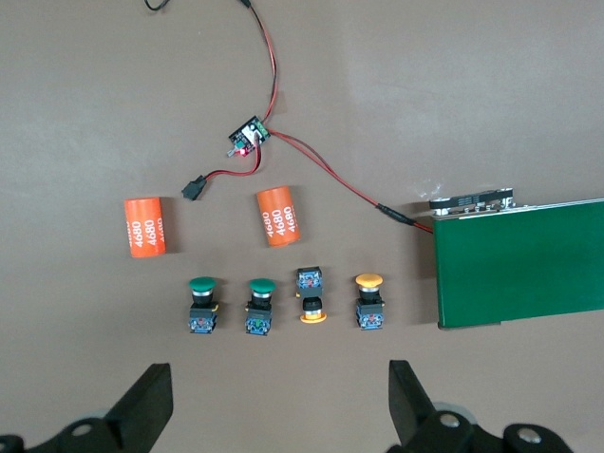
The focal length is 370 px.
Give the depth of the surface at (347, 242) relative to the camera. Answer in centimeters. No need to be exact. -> about 55 cm
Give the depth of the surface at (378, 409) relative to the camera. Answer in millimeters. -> about 591 mm
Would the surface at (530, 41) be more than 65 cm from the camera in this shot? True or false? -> false
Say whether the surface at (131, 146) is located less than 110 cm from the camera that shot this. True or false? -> true
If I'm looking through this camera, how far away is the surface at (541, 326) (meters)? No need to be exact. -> about 0.57 m
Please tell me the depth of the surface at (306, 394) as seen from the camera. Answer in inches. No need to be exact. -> about 23 in
